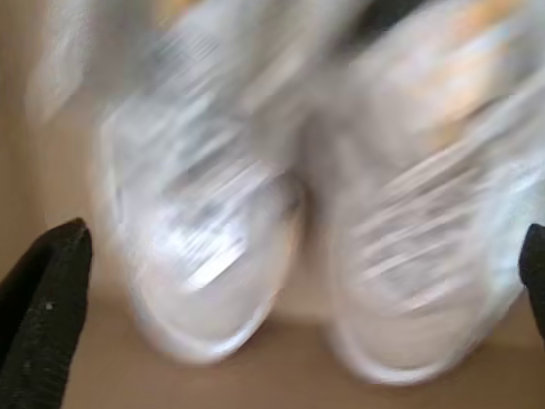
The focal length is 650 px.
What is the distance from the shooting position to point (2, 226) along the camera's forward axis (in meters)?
0.385

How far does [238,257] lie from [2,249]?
0.148 m

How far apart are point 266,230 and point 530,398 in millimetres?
174

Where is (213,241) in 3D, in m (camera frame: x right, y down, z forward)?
(-0.032, 0.020, 0.350)

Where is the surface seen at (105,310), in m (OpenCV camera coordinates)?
(-0.120, 0.076, 0.455)

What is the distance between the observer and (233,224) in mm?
347

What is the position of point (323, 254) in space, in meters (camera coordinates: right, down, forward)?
(0.030, 0.030, 0.387)

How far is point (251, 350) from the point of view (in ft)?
1.361

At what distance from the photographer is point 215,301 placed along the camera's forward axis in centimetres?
36.5

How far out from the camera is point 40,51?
366 millimetres

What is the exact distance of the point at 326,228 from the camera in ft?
1.204

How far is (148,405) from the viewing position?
381mm

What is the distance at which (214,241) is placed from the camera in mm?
350

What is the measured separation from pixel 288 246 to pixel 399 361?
91mm

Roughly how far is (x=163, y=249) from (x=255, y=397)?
109 mm

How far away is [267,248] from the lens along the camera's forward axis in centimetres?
36.4
